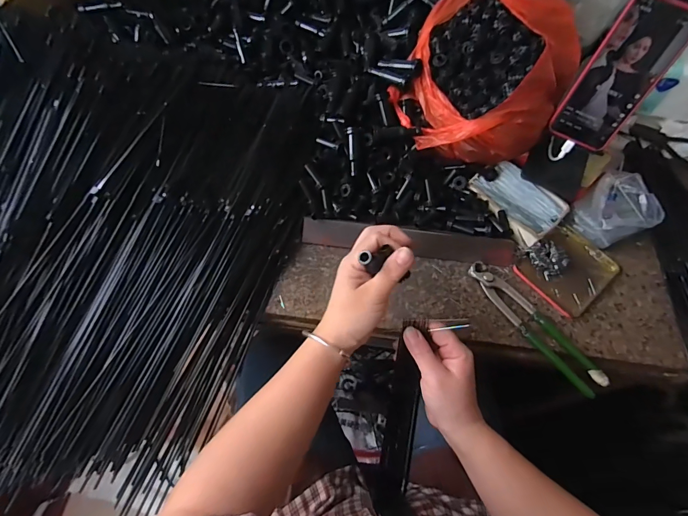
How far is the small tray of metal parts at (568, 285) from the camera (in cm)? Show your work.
Edges: (540, 240), (600, 294)
True size across the view ≈ 11.0 cm
Size in the image = sqrt((600 - 540)^2 + (294 - 240)^2) = 81 px
Focal length ≈ 370 px
Depth = focal length * true size / size in the image = 370 * 11.0 / 81 = 50.2 cm
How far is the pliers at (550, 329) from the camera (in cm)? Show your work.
Edges: (474, 263), (600, 386)
True size across the view ≈ 22.2 cm
Size in the image = sqrt((600 - 474)^2 + (386 - 263)^2) = 176 px
Depth = focal length * true size / size in the image = 370 * 22.2 / 176 = 46.7 cm
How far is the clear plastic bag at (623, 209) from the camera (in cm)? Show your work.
Edges: (573, 229), (642, 179)
True size across the view ≈ 12.3 cm
Size in the image = sqrt((642 - 573)^2 + (229 - 179)^2) = 85 px
Depth = focal length * true size / size in the image = 370 * 12.3 / 85 = 53.5 cm
